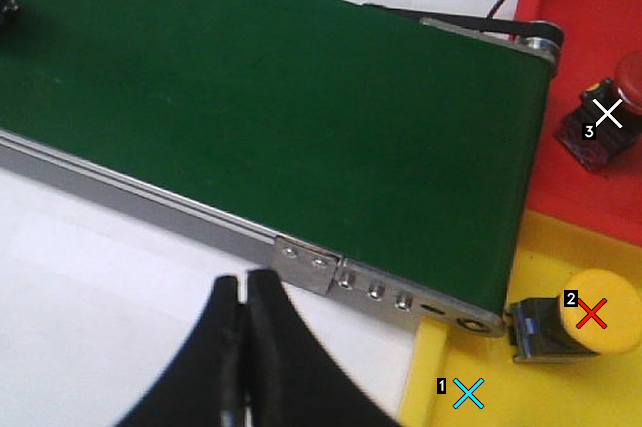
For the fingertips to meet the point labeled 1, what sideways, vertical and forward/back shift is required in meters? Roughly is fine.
Right: 0.12 m / down: 0.16 m / forward: 0.16 m
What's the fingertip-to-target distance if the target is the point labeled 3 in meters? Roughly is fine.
0.31 m
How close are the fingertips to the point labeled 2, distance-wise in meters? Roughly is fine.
0.22 m
